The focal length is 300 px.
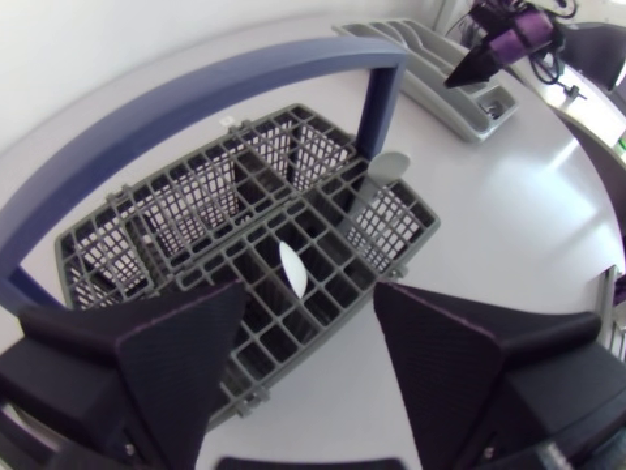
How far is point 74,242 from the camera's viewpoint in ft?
0.465

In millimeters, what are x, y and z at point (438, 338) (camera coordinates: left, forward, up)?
(-30, 64, -25)

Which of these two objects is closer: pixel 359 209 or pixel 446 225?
pixel 359 209

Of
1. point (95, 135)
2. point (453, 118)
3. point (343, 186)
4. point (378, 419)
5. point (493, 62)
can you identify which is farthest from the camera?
point (453, 118)

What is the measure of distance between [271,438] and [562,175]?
26.57 inches

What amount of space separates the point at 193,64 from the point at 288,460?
23.24 inches

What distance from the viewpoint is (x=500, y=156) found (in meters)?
0.428

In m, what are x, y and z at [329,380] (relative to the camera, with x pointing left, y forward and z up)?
(-0.014, 0.238, -0.128)

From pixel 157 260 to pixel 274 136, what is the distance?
11.7cm

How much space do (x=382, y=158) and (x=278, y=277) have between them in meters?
0.100

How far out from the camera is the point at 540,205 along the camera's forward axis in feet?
1.270

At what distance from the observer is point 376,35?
496 mm

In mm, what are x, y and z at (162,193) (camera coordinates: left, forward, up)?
(99, 175, 26)

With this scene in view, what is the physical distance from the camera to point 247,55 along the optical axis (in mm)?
82

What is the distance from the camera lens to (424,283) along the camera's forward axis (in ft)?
0.969

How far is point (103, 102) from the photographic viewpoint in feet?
1.217

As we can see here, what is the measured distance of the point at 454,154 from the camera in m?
0.406

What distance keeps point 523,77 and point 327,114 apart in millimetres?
861

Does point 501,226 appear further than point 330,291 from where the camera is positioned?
Yes

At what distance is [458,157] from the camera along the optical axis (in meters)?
0.405

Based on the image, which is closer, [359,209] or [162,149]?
[359,209]

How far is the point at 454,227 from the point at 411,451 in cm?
25.9

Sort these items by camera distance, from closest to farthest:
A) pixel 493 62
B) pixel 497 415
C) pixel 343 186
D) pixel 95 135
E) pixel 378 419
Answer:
pixel 497 415, pixel 95 135, pixel 343 186, pixel 378 419, pixel 493 62
